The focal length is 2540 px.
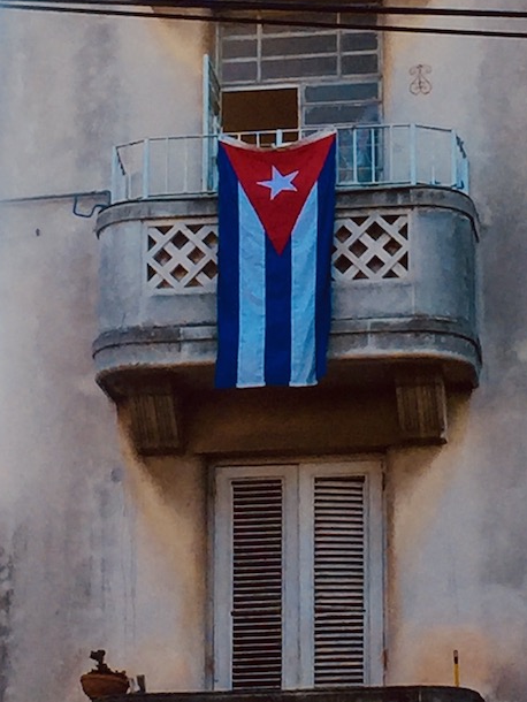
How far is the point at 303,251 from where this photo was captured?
72.5 feet

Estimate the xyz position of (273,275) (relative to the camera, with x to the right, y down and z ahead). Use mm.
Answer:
(85, -655, 22090)

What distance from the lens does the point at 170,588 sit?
74.1 ft

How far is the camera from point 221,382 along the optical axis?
22035mm

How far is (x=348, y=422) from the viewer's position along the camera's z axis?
2278 centimetres

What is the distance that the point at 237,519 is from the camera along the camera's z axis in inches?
900

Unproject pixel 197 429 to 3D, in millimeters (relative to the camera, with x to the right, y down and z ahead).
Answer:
(-596, 709, 22984)

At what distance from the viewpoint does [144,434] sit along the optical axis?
74.7 feet

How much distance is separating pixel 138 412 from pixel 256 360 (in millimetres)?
1380

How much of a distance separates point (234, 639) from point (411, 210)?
13.4 feet

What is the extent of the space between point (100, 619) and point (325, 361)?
310cm

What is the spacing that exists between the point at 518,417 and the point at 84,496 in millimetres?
3959

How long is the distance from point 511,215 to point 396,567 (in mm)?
3421

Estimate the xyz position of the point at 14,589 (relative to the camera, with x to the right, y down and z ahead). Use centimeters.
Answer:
(-222, 213, 2287)

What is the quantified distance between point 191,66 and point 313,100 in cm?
121

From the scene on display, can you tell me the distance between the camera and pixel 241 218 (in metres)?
22.4

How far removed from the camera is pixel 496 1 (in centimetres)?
2367

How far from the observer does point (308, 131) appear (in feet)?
77.5
